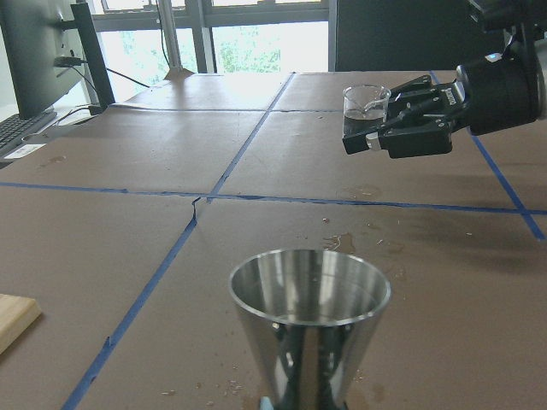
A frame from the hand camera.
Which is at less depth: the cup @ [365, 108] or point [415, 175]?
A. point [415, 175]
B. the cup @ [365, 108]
B
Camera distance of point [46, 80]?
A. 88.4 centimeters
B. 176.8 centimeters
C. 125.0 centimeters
A
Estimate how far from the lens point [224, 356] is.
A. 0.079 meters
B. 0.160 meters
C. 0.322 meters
C
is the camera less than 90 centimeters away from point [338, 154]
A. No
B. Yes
B
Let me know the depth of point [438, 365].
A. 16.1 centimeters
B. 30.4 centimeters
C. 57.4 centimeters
B
